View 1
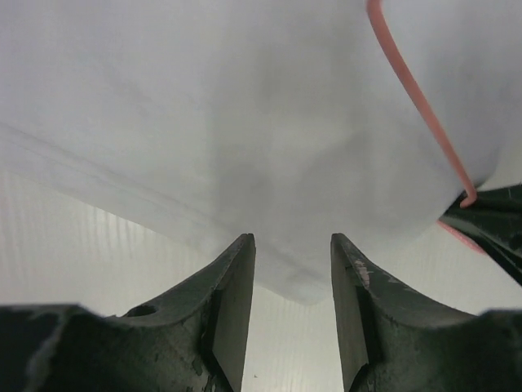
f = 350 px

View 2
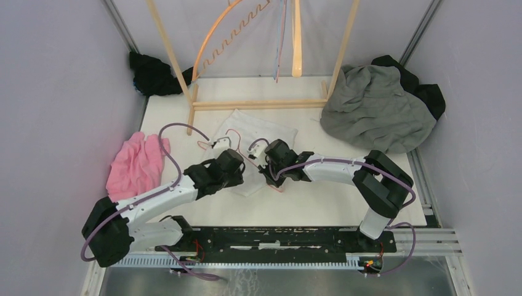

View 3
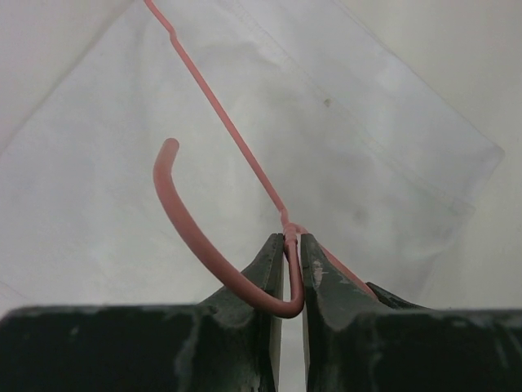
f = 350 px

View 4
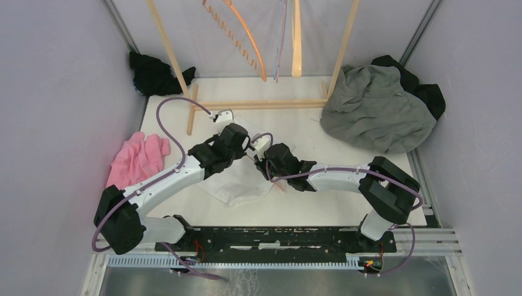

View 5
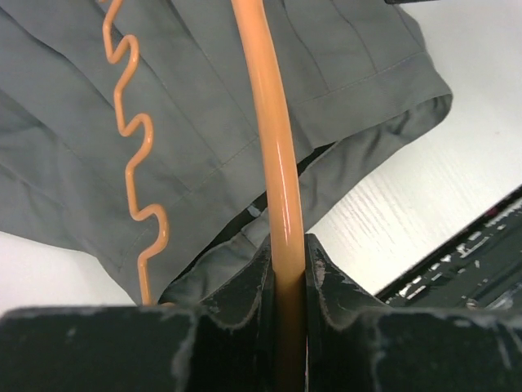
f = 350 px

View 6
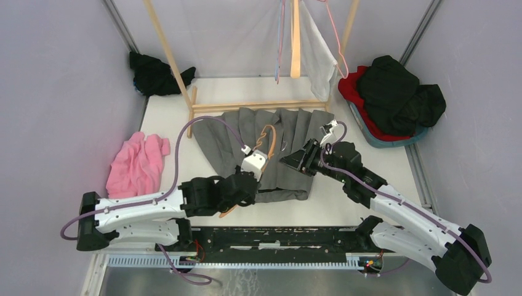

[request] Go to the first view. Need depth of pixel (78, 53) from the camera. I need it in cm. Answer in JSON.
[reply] {"estimate_cm": 18.3}
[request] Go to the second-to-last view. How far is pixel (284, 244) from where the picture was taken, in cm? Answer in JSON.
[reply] {"estimate_cm": 10.3}
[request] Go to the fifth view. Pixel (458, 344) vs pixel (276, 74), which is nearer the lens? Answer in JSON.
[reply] {"estimate": "pixel (458, 344)"}
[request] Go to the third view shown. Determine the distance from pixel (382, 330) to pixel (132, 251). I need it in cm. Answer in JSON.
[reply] {"estimate_cm": 26.2}
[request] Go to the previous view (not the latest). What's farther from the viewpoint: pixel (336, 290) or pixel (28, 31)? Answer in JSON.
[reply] {"estimate": "pixel (28, 31)"}
